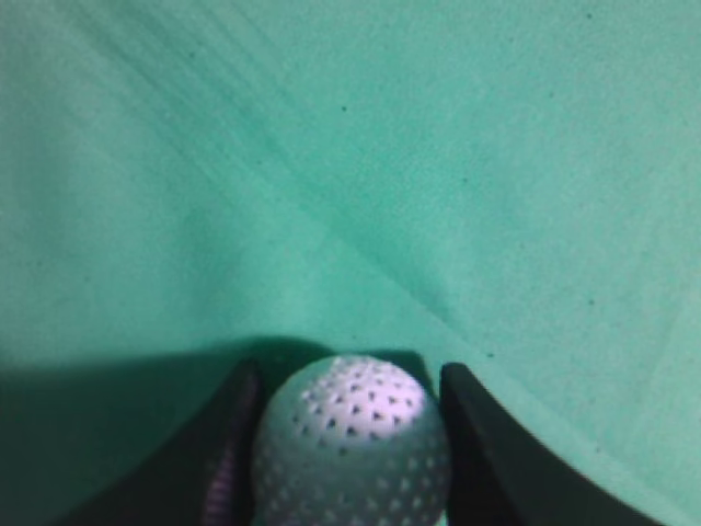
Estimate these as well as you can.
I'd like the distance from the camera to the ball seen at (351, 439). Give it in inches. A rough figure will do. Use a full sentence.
In camera coordinates, the ball seen at (351, 439) has a depth of 4 inches.
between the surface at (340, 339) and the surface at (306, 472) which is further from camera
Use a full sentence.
Seen from the camera, of the surface at (340, 339) and the surface at (306, 472) the further one is the surface at (340, 339).
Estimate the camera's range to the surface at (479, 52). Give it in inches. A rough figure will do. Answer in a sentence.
The camera's distance to the surface at (479, 52) comes out to 5 inches.
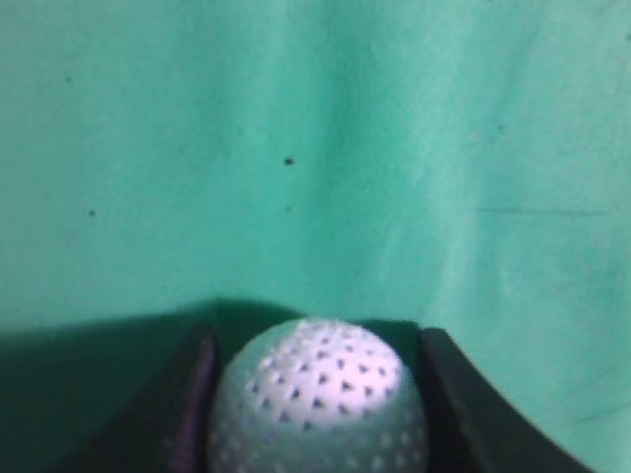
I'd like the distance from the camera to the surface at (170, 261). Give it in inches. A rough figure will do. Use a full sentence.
In camera coordinates, the surface at (170, 261) has a depth of 5 inches.
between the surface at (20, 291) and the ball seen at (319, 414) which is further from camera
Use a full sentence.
Seen from the camera, of the surface at (20, 291) and the ball seen at (319, 414) the further one is the surface at (20, 291).
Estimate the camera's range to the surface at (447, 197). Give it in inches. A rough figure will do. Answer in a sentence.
The camera's distance to the surface at (447, 197) comes out to 5 inches.
